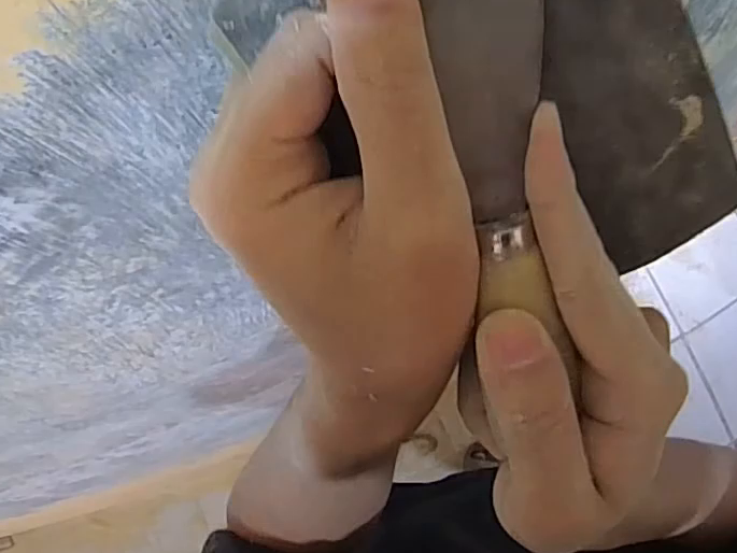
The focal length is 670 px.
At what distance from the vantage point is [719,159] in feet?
0.61

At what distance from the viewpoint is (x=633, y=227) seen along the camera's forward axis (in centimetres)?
19.6

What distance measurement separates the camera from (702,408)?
143.8 centimetres

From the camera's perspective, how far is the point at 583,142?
17.7cm

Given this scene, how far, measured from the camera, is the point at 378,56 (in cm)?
13.8

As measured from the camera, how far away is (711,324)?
4.846 ft

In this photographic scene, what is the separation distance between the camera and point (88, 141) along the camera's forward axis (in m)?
0.21

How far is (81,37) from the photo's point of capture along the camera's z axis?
0.17m
